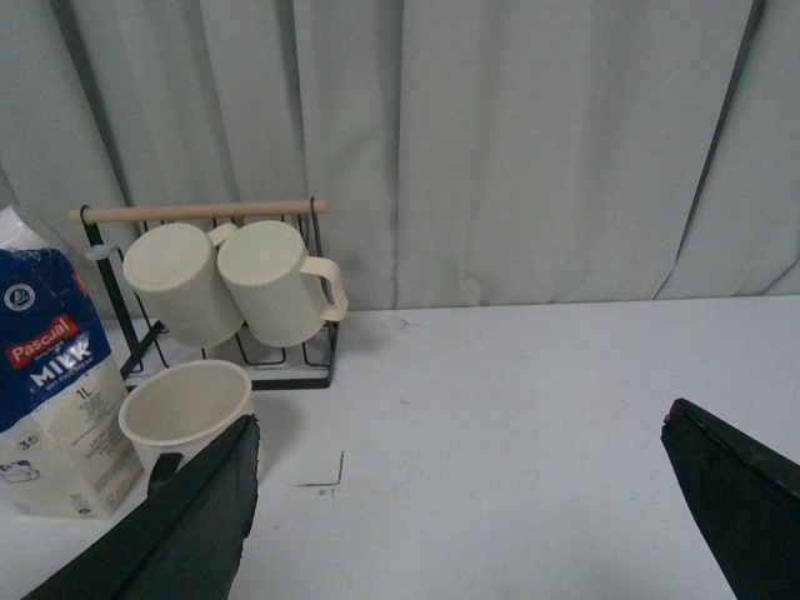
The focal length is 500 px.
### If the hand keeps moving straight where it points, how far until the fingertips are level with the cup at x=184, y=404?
24.5 cm

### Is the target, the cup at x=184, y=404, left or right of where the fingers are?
left

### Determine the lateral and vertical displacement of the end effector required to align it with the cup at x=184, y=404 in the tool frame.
19.2 cm left and 21.2 cm down

